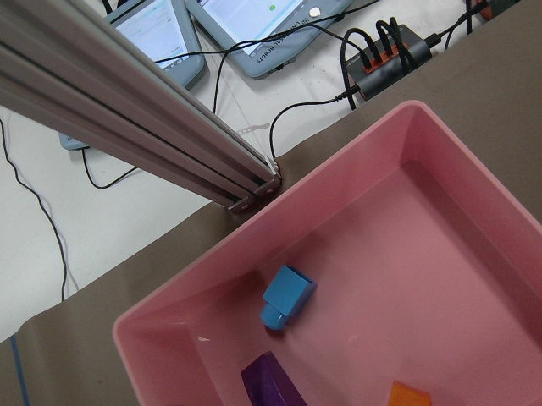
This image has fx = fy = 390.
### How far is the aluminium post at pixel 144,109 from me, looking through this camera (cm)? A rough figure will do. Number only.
24

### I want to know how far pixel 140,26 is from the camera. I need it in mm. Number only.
677

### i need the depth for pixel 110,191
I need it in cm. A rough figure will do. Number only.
66

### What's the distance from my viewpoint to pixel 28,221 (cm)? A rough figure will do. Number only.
72

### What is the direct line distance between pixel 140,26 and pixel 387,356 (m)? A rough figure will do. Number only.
0.64

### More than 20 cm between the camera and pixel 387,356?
Yes

